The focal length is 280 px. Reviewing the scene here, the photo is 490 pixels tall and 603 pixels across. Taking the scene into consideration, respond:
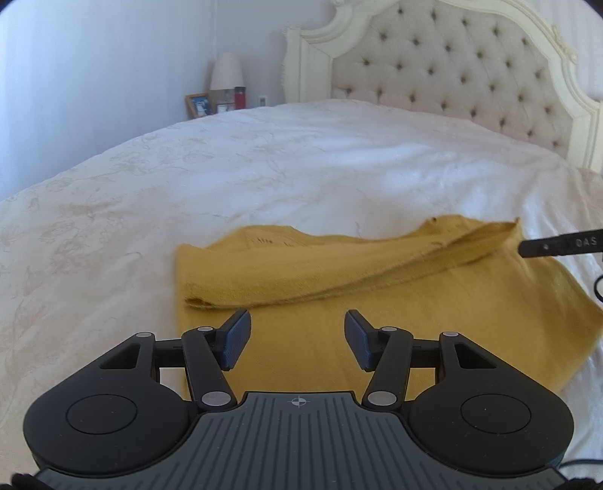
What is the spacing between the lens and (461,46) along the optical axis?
0.889 m

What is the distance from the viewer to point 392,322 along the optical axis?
0.685ft

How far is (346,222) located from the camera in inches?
13.22

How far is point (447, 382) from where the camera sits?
6.2 cm

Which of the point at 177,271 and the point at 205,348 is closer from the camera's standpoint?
the point at 205,348

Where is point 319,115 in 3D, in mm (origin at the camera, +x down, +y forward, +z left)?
(-491, 920, -77)

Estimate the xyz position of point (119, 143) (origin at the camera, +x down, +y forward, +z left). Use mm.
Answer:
(-548, 1129, 900)

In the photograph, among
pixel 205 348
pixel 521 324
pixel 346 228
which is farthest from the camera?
pixel 346 228

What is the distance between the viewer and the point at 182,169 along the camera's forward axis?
44.1 centimetres

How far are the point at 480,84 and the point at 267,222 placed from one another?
4.402ft

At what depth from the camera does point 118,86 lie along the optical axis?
3.244ft

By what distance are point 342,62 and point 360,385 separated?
1488 mm

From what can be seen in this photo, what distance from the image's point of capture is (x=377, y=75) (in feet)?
3.785

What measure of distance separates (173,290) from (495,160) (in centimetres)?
84.3

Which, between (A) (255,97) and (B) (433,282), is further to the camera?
(A) (255,97)

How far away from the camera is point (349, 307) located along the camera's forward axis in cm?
21.9

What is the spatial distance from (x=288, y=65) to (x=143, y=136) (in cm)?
108.9
